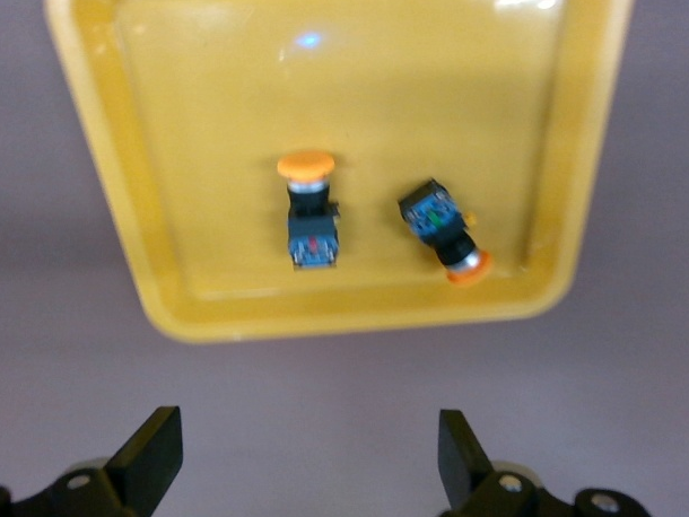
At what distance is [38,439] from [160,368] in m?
0.164

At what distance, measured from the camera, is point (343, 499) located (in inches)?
19.44

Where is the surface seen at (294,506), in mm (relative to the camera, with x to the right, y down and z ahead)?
(-57, 284, 496)

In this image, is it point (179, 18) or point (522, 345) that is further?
point (522, 345)

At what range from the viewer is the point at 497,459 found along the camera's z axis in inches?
18.55

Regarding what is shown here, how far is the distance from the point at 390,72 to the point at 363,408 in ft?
1.000

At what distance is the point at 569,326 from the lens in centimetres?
39.3

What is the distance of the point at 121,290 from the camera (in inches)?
14.19

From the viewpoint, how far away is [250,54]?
0.930ft

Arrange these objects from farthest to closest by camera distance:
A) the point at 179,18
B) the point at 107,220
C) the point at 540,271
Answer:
the point at 540,271 > the point at 107,220 > the point at 179,18

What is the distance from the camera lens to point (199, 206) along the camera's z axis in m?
0.330

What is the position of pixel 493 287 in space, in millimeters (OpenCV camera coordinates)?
(124, 24, 366)

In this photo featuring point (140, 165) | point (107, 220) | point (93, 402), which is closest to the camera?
point (140, 165)

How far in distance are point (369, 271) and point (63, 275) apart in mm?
249

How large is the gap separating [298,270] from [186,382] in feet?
0.523

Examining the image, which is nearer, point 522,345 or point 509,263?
point 509,263

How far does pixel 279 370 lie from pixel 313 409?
0.058m

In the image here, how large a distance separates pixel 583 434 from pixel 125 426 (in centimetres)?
47.1

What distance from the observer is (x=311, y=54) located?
0.935 feet

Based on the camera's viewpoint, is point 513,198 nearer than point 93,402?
Yes

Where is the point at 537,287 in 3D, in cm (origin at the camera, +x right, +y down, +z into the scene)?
(15.7, 2.4, 35.5)

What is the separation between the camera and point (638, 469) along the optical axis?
19.19 inches

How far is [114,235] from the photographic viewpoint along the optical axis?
33.8cm
